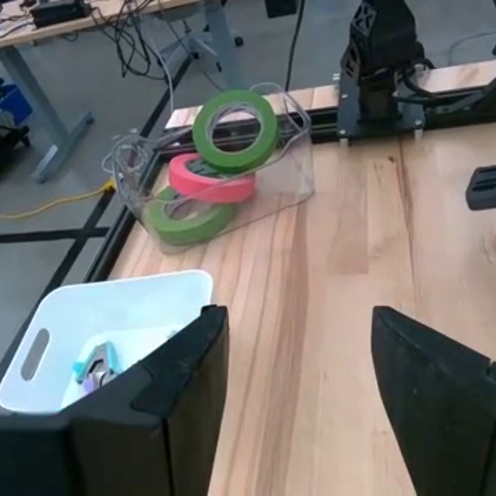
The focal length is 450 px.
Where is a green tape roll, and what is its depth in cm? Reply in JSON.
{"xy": [233, 163], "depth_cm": 60.3}
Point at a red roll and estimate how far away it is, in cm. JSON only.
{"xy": [199, 183], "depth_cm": 58.2}
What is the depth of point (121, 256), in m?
0.623
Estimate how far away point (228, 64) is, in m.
2.573
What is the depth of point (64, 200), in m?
2.423
